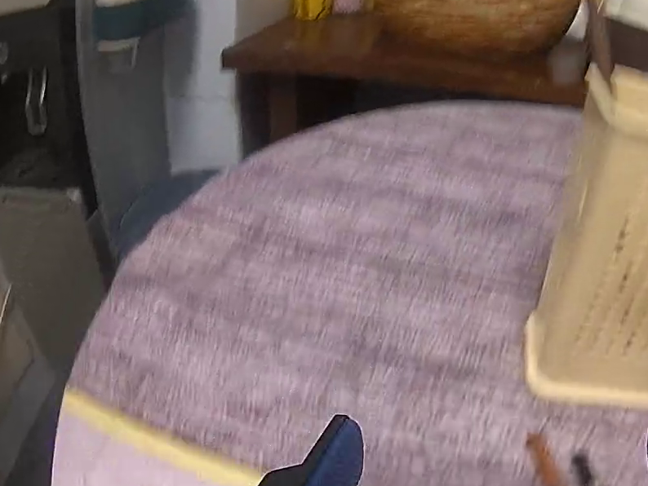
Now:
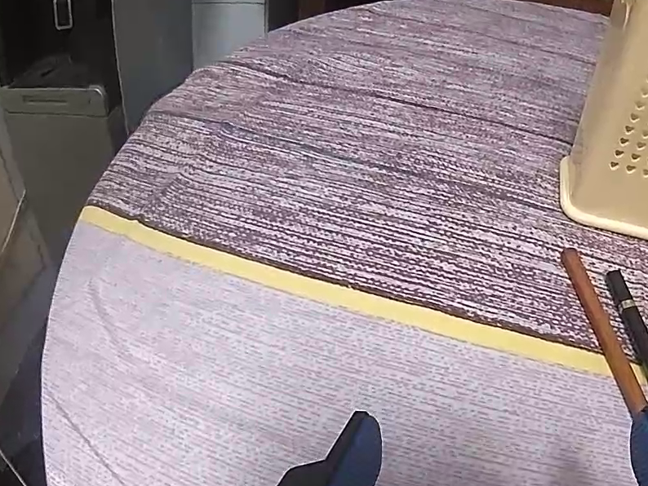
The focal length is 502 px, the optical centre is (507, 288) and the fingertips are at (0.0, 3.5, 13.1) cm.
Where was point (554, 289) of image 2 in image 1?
[521, 477]
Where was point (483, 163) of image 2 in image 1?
[448, 334]
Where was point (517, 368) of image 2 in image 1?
out of view
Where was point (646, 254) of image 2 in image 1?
[613, 422]
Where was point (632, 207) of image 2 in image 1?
[599, 374]
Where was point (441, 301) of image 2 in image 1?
out of view
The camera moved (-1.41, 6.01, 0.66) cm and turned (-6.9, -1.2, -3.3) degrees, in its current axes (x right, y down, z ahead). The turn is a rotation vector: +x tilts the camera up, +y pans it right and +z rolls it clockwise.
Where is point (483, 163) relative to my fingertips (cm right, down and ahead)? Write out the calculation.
In image 1: (448, 334)
Lens distortion: small
Without the rotation = (448, 334) rotated by (6.9, 1.2, 3.3) degrees = (458, 270)
Parallax in y = 270 - 163 = 107 px
Pixels from centre = 270 - 288 = -18 px
Depth = (focal length * move down - pixels from centre * move ahead) / parallax = (502 * 6.01 - (-18) * 0.66) / 107 = (3017.02 - (-11.88)) / 107 = 3028.9 / 107 = 28.3 cm
Right of the camera ≈ -1.4 cm
Down from the camera ≈ -7.2 cm
From the fingertips = (right, down, depth) - fingertips = (-1.4, -7.2, 28.3) - (0.0, 3.5, 13.1) = (-1.4, -10.7, 15.2) cm
Between the fingers? no
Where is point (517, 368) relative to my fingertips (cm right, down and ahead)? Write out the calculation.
In image 1: out of view, so can't triangulate
Depth ≈ 19.1 cm
Right of the camera = (x - centre x) * depth / focal length = (517 - 507) * 19.1 / 502 = 0.4 cm
Down from the camera = (y - centre y) * depth / focal length = (368 - 288) * 19.1 / 502 = 3.0 cm
From the fingertips = (right, down, depth) - fingertips = (0.4, 3.0, 19.1) - (0.0, 3.5, 13.1) = (0.4, -0.5, 6.0) cm
Between the fingers? no
